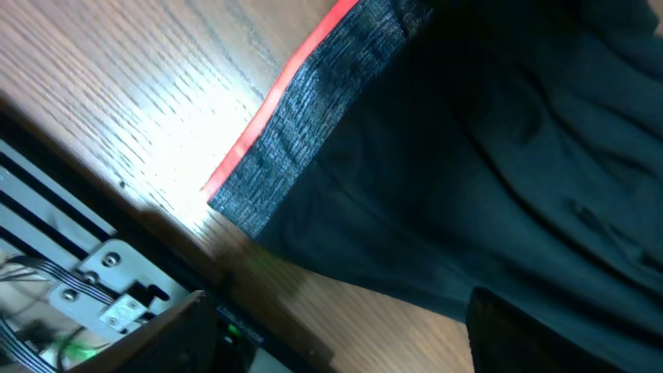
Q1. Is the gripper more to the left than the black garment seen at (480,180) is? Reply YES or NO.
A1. YES

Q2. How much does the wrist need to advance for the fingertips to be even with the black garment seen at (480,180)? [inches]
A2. 5.6

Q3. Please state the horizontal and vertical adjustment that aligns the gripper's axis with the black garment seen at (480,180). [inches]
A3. right: 4.0, down: 1.1

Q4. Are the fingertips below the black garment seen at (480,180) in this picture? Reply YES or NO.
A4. YES

